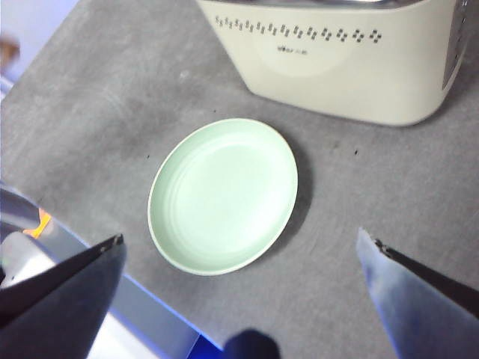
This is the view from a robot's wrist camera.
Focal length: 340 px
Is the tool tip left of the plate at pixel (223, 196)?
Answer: No
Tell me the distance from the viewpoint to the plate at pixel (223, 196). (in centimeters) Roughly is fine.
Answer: 42
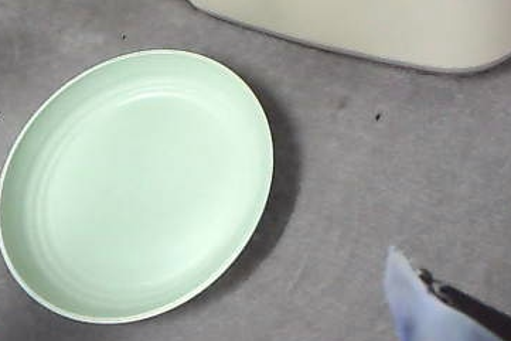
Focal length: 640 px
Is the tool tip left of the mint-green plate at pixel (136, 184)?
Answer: No
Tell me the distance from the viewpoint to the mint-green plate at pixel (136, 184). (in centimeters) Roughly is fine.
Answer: 44
